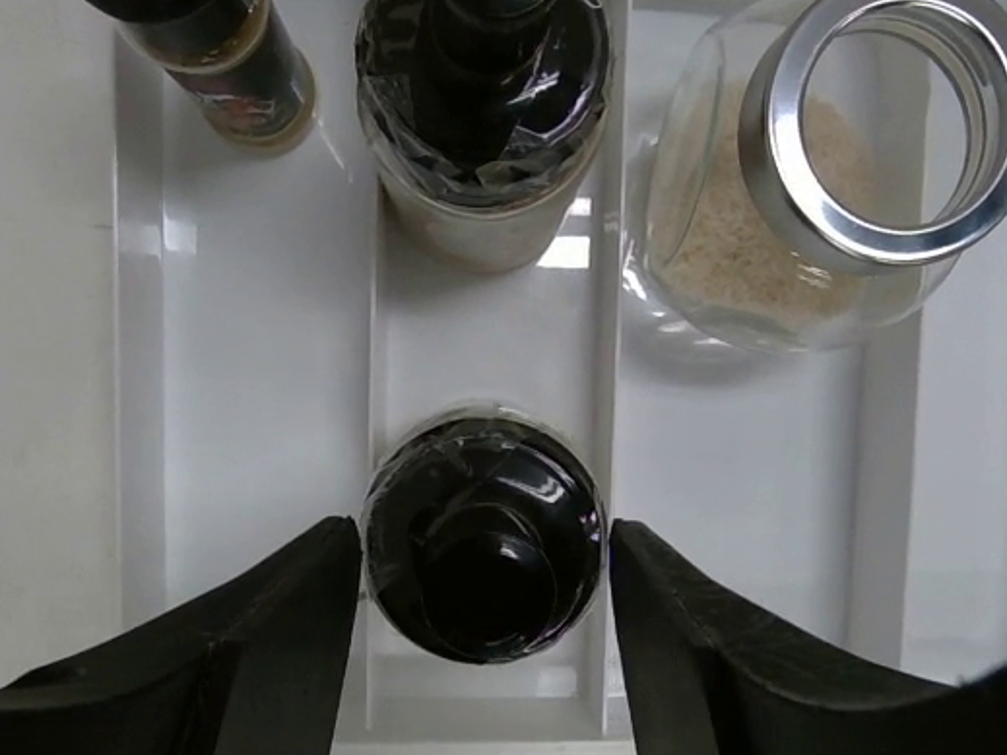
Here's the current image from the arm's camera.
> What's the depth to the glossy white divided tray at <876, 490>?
27.8cm
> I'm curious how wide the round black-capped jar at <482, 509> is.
4.5cm
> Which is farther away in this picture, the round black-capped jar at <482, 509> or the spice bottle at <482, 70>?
The spice bottle
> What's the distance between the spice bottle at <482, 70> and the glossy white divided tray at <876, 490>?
20.9cm
